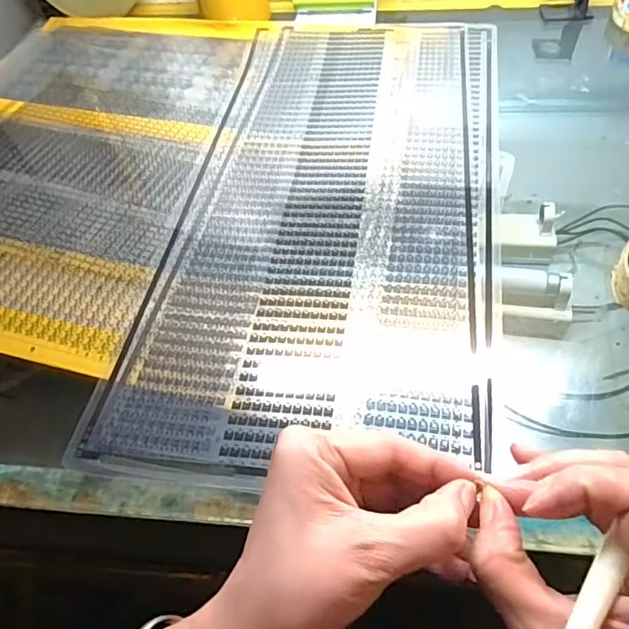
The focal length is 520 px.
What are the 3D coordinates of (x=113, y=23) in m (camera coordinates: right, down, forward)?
(-0.261, -0.380, 0.667)

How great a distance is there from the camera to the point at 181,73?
0.583 m

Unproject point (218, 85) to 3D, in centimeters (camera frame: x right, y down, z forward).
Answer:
(-10.5, -25.3, 56.2)

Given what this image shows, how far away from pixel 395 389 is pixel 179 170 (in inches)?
11.71

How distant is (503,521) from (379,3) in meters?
0.658

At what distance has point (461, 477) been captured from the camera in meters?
0.224

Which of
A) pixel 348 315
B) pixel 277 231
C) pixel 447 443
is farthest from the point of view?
pixel 277 231

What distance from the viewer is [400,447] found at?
0.733 ft

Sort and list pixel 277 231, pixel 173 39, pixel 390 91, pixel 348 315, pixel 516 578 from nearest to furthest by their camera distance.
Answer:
pixel 516 578 < pixel 348 315 < pixel 277 231 < pixel 390 91 < pixel 173 39

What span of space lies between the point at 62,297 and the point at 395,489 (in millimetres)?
299

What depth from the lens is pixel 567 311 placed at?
0.512m

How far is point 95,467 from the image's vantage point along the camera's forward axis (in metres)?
0.332

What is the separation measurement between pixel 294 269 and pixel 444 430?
0.164 metres

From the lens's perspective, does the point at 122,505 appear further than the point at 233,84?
No

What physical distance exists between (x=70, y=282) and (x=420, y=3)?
551mm

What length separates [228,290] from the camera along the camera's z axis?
1.288ft

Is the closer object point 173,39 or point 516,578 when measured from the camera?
point 516,578

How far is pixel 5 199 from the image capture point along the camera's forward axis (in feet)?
1.587

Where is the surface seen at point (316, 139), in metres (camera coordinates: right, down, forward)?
(0.002, -0.168, 0.487)

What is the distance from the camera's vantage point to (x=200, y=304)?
389 mm

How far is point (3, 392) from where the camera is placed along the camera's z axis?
0.583 metres

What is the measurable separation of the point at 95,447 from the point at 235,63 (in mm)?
450

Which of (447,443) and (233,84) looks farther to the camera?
(233,84)
